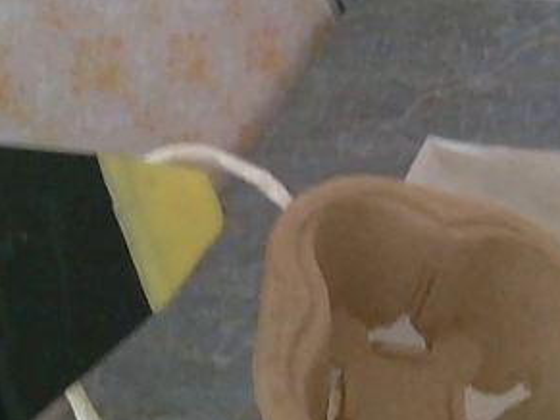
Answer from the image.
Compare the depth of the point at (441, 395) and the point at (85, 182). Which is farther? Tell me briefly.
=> The point at (441, 395), I'd say.
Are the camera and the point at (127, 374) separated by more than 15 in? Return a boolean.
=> True
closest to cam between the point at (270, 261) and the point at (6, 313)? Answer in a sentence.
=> Pretty sure it's the point at (6, 313).
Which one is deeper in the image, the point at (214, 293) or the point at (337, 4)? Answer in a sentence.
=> The point at (337, 4) is further.
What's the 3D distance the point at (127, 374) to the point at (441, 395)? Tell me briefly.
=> 18.6 in or so.
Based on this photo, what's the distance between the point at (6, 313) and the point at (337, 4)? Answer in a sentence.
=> It's about 28.1 in.
